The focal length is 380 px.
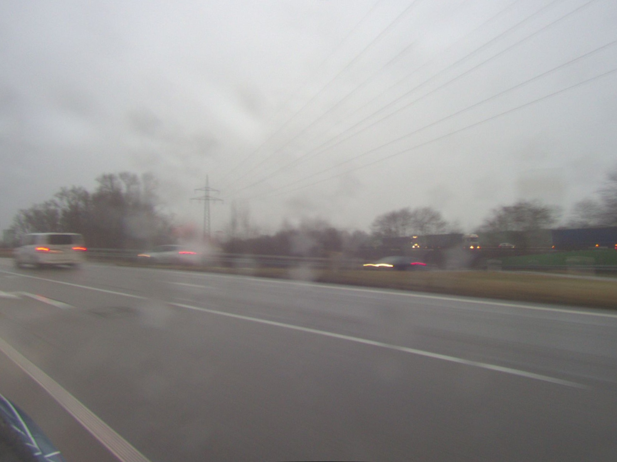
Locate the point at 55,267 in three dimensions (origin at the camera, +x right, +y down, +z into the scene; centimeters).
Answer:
(-1192, 169, 1878)

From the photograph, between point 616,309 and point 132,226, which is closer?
point 616,309

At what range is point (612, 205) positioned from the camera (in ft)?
98.4

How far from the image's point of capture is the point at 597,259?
2825 cm

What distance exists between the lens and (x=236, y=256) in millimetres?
36872

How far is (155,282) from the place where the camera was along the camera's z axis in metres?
13.9

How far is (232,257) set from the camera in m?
32.4

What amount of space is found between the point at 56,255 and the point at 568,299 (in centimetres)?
2039

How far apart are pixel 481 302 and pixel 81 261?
18722 mm

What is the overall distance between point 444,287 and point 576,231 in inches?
2738

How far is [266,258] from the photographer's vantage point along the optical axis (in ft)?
106

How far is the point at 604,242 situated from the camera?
199ft

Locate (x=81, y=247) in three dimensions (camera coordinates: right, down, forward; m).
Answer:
(-11.23, 0.80, 19.67)

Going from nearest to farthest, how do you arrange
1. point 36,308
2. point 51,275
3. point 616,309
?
point 616,309 → point 36,308 → point 51,275

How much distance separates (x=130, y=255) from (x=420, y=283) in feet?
123

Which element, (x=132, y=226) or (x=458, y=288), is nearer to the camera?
(x=458, y=288)

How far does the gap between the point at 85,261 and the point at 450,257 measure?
70.1 metres

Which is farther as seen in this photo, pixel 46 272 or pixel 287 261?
pixel 287 261

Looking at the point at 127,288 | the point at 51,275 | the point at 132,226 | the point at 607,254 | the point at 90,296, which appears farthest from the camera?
the point at 132,226

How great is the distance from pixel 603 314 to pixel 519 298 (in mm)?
1653

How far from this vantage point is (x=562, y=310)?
24.0 feet

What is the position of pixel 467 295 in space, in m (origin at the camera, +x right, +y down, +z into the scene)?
(3.89, 1.51, 9.20)

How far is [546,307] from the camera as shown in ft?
25.4
